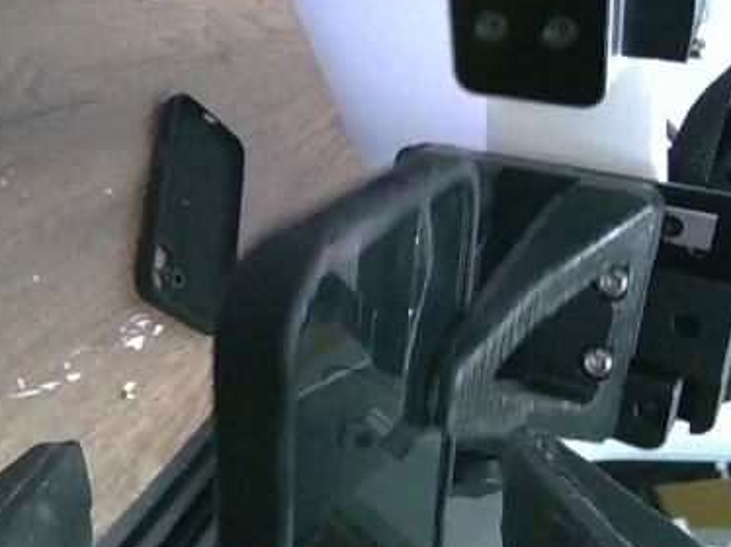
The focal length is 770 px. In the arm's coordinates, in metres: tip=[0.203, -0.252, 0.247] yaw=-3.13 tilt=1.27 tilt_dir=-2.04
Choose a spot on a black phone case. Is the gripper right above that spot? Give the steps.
Black phone case: at (190, 241)
Where the gripper would land: (275, 486)
Error right in the picture ~ 0.221 m, ignoring height (the point only appears left of the landing spot because of the viewpoint)
Error up in the picture ~ 0.218 m
Picture right, in the arm's axes = (cos(yaw), sin(yaw)) = (cos(-3.13), sin(-3.13)) = (-1.000, -0.012)
Picture up, in the arm's axes = (-sin(yaw), cos(yaw)) = (0.012, -1.000)
Move = error right * picture right + error up * picture up = 0.221 * (-1.000, -0.012) + 0.218 * (0.012, -1.000) = (-0.218, -0.221) m
New position = tip + move = (0.203, -0.252) + (-0.218, -0.221) = (-0.015, -0.473) m
Length of the move = sqrt((-0.218)**2 + (-0.221)**2) = 0.310 m
Lined up (within 0.02 m)? 0.310 >= 0.02, so no
